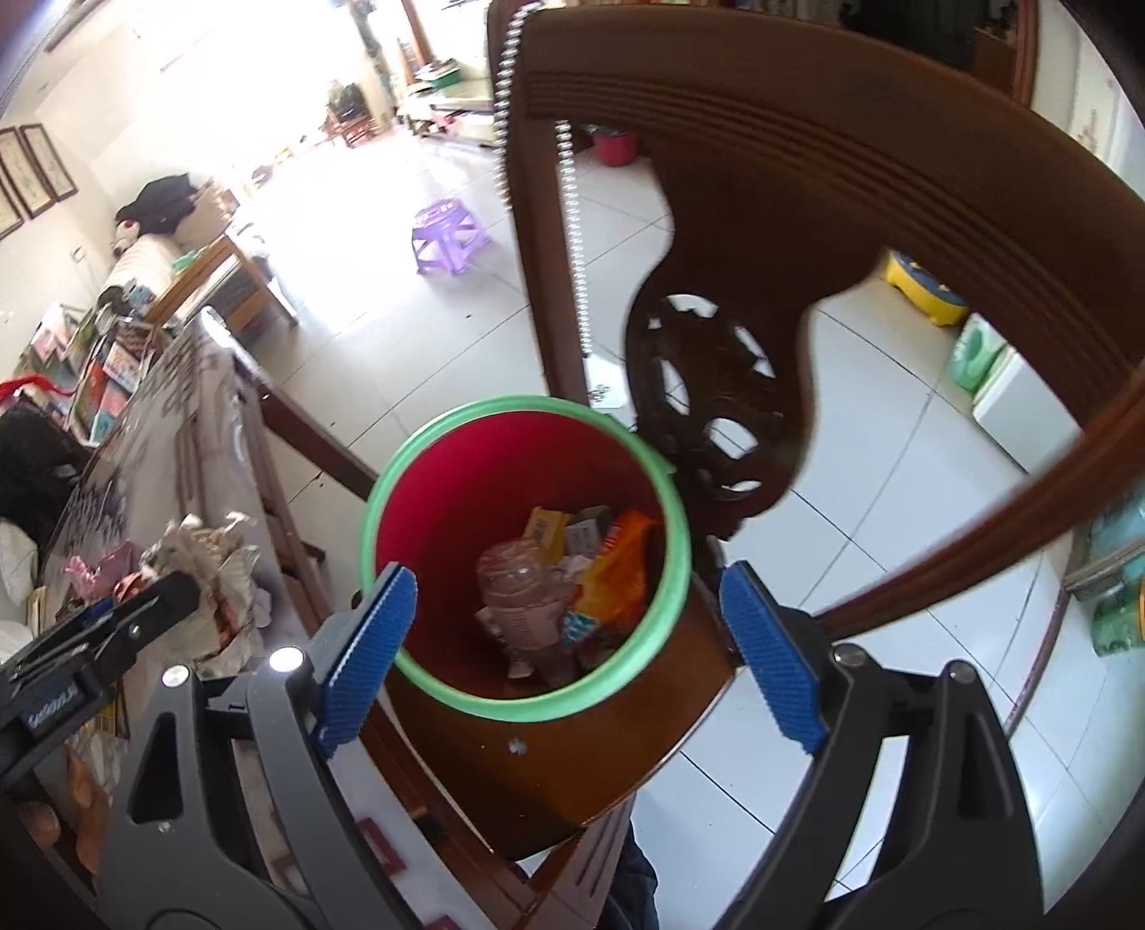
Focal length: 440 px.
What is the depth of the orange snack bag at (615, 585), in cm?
35.5
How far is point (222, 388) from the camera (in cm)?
37.8
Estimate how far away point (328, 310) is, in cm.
170.1
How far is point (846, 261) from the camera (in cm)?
14.3
